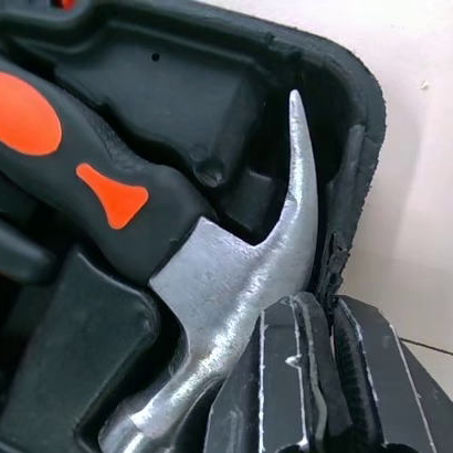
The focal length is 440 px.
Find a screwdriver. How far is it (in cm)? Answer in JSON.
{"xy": [137, 207], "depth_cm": 10.8}
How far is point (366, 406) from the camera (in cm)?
6.4
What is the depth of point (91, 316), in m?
0.111
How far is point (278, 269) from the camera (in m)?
0.100
